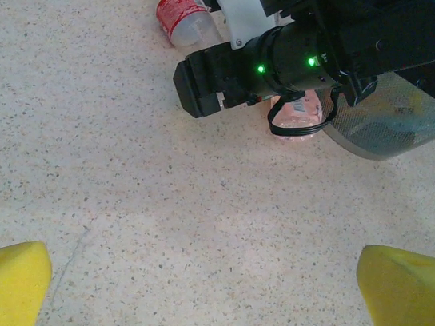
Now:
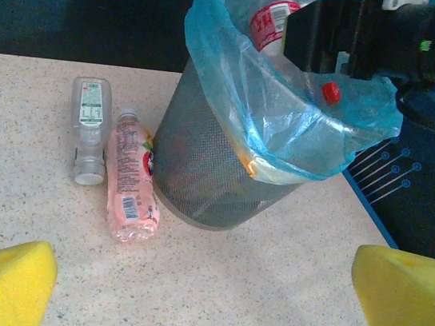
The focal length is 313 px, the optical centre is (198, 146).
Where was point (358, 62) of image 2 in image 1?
moved
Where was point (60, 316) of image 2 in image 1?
[222, 185]
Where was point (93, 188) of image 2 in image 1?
hidden
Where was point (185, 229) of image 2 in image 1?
[333, 147]
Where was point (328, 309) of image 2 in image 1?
out of view
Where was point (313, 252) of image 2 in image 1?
out of view
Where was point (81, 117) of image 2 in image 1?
hidden
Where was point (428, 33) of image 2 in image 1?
moved
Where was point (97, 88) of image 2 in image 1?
out of view
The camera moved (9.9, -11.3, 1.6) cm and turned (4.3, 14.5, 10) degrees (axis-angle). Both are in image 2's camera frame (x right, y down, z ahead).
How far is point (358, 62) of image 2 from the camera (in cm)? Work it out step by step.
In image 1: it moved, so can't triangulate
Depth ≈ 25.1 cm
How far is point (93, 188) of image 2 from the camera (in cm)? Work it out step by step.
In image 1: hidden, so can't triangulate
Depth ≈ 44.4 cm
